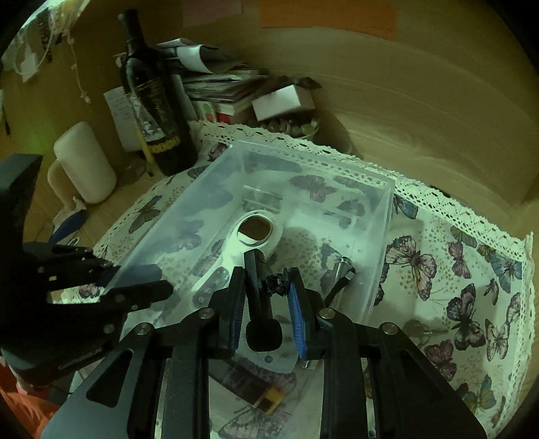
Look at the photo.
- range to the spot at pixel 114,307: 9.8 centimeters.
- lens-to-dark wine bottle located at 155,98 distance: 21.4 centimeters.
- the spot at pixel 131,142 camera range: 33.9 centimeters.
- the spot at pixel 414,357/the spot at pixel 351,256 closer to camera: The spot at pixel 414,357.
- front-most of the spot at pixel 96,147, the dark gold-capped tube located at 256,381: The dark gold-capped tube located at 256,381.
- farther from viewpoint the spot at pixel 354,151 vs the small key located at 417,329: The spot at pixel 354,151.
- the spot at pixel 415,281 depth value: 16.5 centimeters.
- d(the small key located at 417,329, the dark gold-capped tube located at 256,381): 15.1 centimeters.
